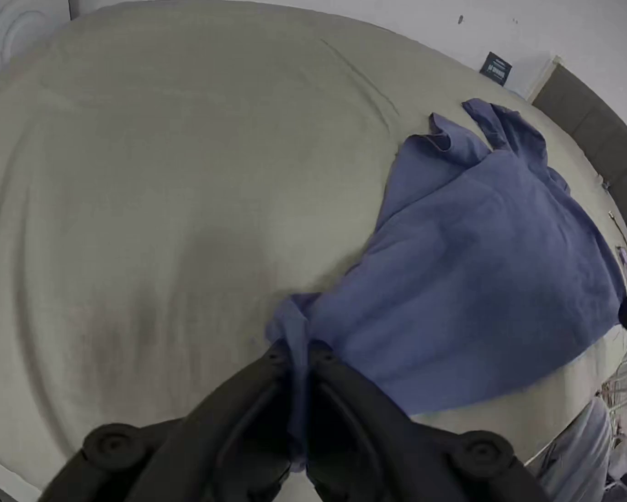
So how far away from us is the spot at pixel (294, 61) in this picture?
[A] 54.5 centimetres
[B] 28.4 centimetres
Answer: B
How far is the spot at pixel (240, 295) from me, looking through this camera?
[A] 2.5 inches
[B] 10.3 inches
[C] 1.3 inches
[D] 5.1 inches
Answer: D
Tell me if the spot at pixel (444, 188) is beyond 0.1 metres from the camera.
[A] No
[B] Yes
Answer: B
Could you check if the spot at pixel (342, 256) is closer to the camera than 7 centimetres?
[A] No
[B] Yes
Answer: A
